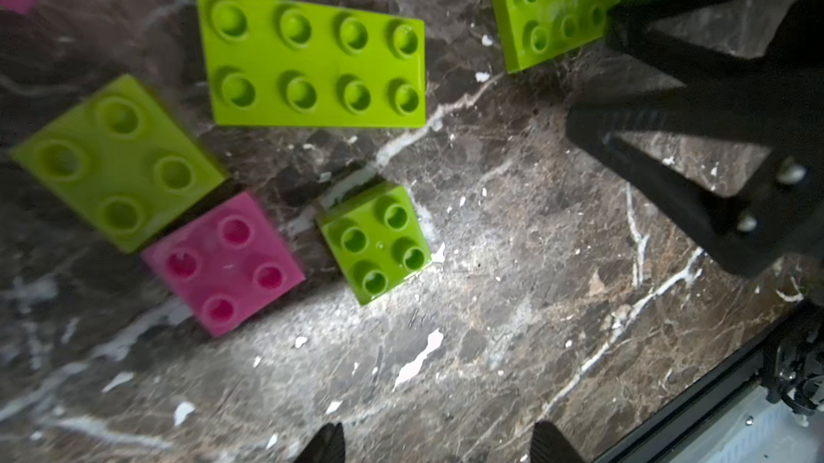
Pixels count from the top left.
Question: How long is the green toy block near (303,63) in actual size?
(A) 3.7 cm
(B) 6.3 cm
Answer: (B)

